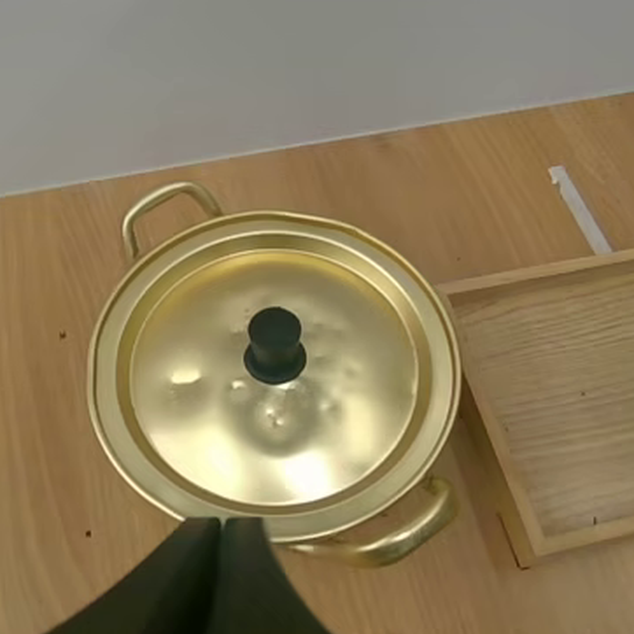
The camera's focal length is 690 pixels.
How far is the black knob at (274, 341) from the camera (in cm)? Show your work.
Real size ≈ 3.5 cm
Edges: (274, 307), (274, 384)
Size in the image = 384 - 307 = 77 px
Distance from the camera = focal length · real size / size in the image = 690 · 3.5 / 77 = 31.4 cm
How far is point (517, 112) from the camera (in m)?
0.496
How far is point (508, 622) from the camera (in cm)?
33.0
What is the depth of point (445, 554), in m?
0.346
